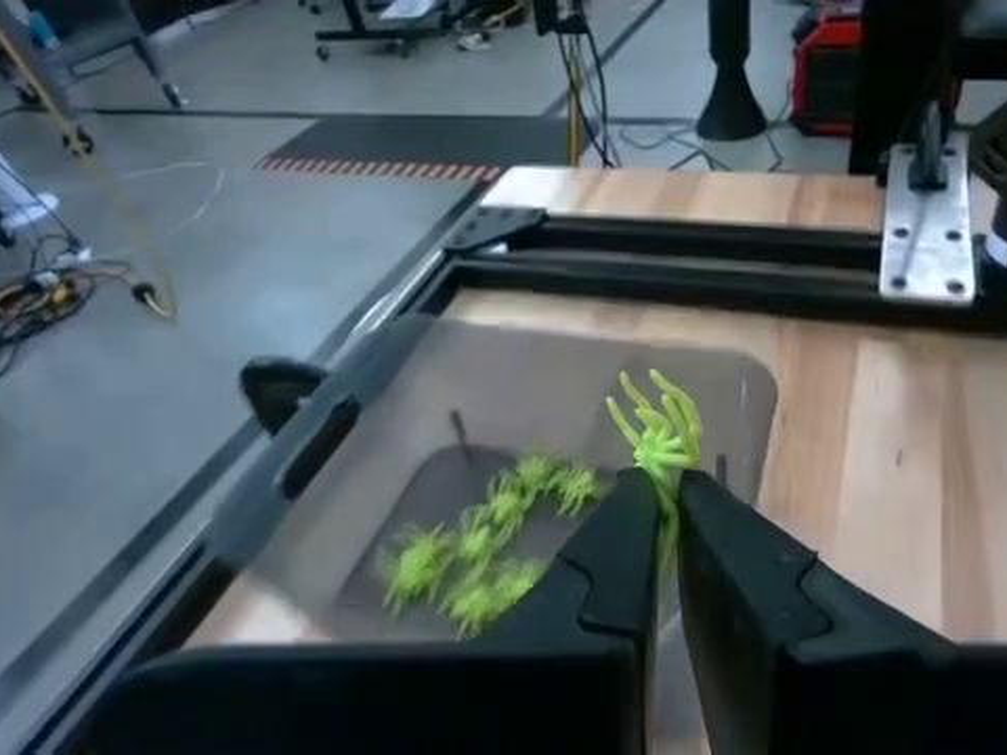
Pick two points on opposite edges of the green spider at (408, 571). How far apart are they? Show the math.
Actual span ≈ 3.1 cm
Edges: (383, 573), (448, 568)
Apparent span = √((448 - 383)² + (573 - 568)²) = 65 px
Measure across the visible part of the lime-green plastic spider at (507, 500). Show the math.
Actual span ≈ 2.7 cm
Edges: (495, 528), (517, 480)
Apparent span = √((517 - 495)² + (528 - 480)²) = 53 px
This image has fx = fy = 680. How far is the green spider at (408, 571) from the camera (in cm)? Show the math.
Depth = focal length · actual span / apparent span = 680 · 3.1 / 65 = 32.4 cm
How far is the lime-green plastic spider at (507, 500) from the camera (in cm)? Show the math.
Depth = focal length · actual span / apparent span = 680 · 2.7 / 53 = 34.6 cm
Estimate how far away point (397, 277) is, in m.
2.115
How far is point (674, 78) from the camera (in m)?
2.962
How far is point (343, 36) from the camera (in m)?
3.834
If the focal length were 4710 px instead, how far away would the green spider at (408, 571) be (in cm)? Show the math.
Depth = focal length · actual span / apparent span = 4710 · 3.1 / 65 = 224.6 cm
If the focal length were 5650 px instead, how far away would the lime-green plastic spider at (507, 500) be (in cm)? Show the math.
Depth = focal length · actual span / apparent span = 5650 · 2.7 / 53 = 287.8 cm
